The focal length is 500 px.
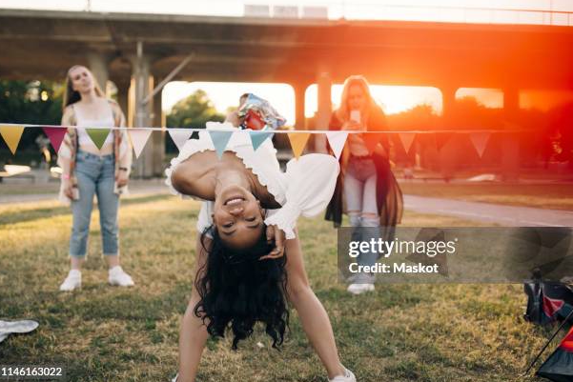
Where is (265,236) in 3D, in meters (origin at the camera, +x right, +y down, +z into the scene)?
(-0.09, 0.20, 2.25)

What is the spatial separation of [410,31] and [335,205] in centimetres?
1544

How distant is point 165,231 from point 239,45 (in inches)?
559

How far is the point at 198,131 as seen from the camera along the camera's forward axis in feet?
8.75

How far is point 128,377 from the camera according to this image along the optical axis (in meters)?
2.83

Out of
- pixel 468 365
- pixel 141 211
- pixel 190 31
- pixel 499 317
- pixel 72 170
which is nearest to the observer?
pixel 468 365

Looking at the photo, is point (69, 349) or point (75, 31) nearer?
point (69, 349)

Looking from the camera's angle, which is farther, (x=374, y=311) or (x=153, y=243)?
(x=153, y=243)

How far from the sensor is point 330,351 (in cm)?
261

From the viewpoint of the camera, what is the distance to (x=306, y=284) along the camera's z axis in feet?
8.71

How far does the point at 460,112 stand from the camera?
7.98m

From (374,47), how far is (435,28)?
2354 millimetres

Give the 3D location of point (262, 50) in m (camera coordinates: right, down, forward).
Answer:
(-1.03, -6.02, 21.62)

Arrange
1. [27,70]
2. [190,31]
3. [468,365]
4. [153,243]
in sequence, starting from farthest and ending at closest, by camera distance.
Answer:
[27,70] > [190,31] > [153,243] > [468,365]

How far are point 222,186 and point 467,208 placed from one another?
5344 millimetres

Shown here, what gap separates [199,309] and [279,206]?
0.69m

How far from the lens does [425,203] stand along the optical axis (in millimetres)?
8499

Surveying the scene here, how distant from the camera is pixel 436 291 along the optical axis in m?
4.71

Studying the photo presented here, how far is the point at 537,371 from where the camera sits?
2731mm

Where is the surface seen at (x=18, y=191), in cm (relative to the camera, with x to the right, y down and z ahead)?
(-828, 3, 1552)

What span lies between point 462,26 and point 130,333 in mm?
18131

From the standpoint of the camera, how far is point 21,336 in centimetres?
339

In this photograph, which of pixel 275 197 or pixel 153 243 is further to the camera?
pixel 153 243
